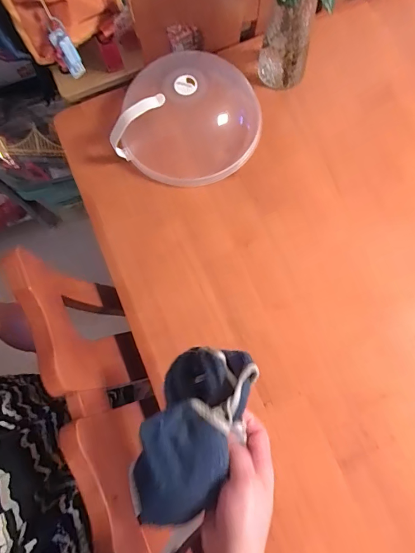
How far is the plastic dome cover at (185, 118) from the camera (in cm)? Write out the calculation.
Endpoints: (111, 131), (261, 131)
Physical size ≈ 25.4 cm
Apparent size = 261 - 111 = 150 px
Focal length ≈ 400 px
Distance from the camera = focal length · physical size / apparent size = 400 · 25.4 / 150 = 67.7 cm
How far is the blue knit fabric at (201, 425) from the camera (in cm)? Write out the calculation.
Endpoints: (210, 348), (173, 526)
Physical size ≈ 18.7 cm
Apparent size = √((210 - 173)² + (526 - 348)²) = 182 px
Distance from the camera = focal length · physical size / apparent size = 400 · 18.7 / 182 = 41.1 cm
